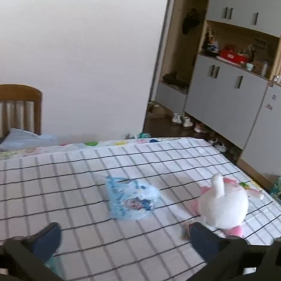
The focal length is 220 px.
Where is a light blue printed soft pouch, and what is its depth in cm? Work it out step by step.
Location: (131, 199)
Edge pixels: (106, 196), (157, 204)
Span in pixels = √((157 − 106)² + (204 − 196)²) = 52 px
Actual span ≈ 10.1 cm
Depth = focal length × actual span / span in pixels = 220 × 10.1 / 52 = 42.7 cm
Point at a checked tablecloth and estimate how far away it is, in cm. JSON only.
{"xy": [11, 194], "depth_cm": 38.3}
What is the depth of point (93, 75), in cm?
111.7
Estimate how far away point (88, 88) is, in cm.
115.0
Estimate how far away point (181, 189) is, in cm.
47.9
